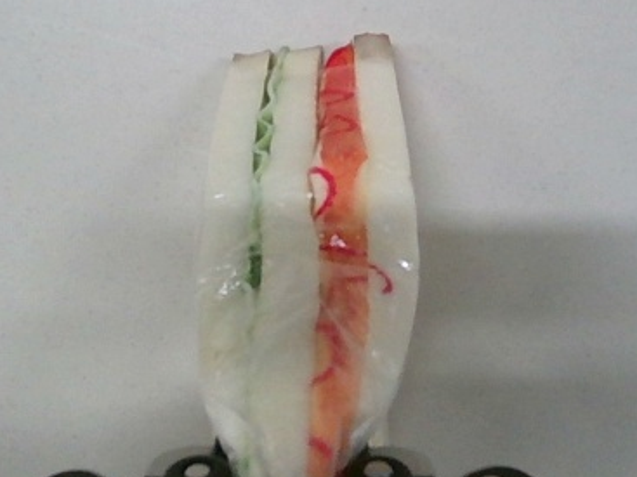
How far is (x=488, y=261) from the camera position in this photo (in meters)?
0.216

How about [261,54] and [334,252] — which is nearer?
[334,252]

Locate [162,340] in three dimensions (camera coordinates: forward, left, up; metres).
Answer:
(0.224, 0.051, -0.033)

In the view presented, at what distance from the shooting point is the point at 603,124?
0.207 metres

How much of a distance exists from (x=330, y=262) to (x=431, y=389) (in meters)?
0.103

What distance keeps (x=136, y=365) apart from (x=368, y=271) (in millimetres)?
117

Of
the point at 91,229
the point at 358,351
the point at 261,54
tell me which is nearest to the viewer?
the point at 358,351

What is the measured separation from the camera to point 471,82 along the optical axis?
0.206 m

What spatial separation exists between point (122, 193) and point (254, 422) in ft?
0.376

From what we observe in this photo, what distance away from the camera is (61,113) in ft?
0.692

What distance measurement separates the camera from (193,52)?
0.677 ft

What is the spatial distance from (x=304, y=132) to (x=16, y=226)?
110 millimetres

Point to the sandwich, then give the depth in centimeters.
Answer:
[308,300], 13.5 centimeters

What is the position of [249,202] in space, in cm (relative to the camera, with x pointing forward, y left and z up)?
(14.9, 1.5, 0.8)

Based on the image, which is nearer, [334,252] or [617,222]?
[334,252]

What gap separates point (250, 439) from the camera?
12.3cm

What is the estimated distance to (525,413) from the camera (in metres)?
0.226

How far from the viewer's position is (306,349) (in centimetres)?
13.0
